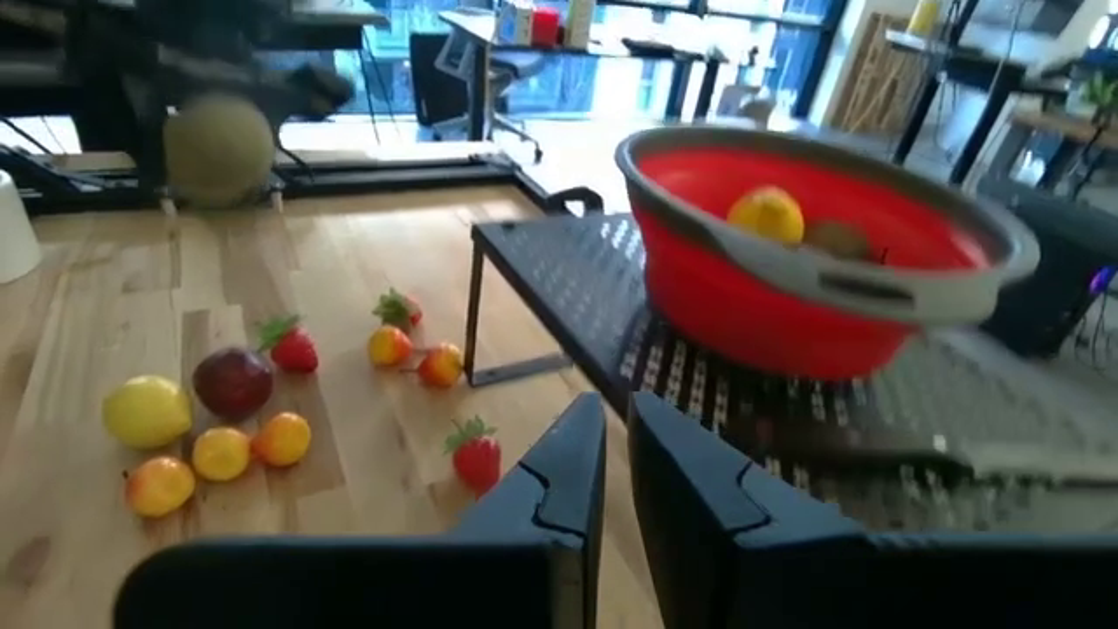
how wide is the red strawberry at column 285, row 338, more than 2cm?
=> yes
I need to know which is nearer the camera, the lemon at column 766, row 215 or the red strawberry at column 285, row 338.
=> The lemon is in front.
